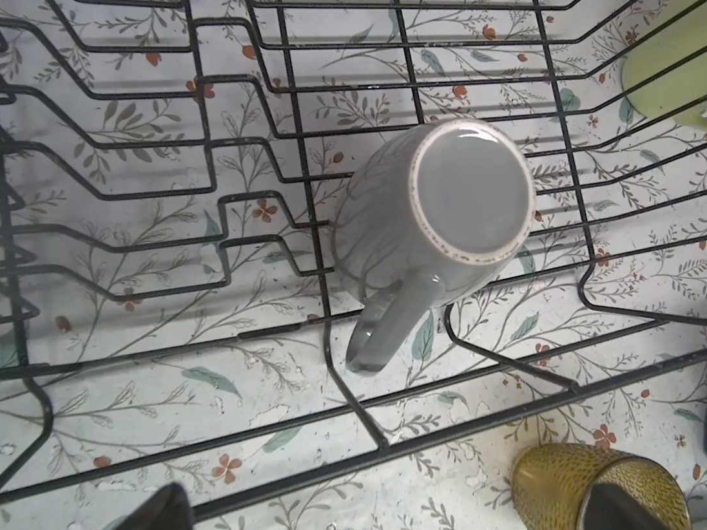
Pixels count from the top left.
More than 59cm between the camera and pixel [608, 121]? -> No
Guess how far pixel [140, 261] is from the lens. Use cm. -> That's 25.3cm.
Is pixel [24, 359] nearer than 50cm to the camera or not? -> Yes
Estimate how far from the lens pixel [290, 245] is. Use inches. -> Around 10.5in.
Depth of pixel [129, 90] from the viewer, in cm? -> It's roughly 26.2cm from the lens.
